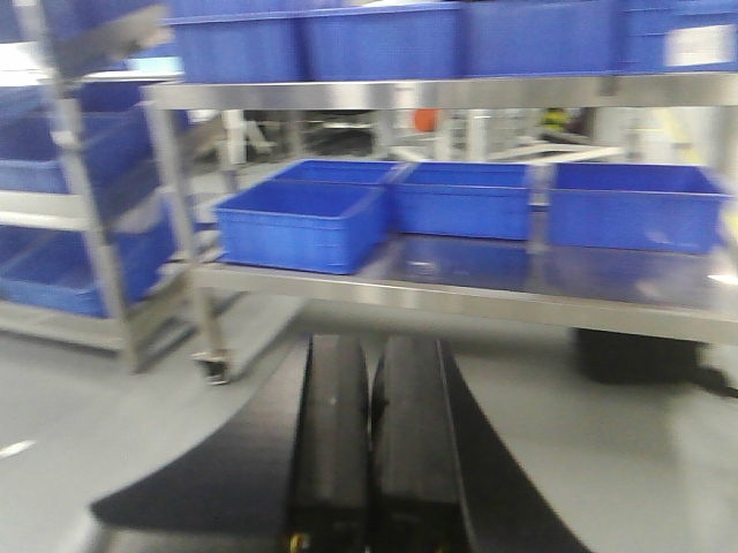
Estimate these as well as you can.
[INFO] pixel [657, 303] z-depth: 3.9 ft
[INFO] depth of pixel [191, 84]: 4.5 ft
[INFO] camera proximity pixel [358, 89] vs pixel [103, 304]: pixel [358, 89]
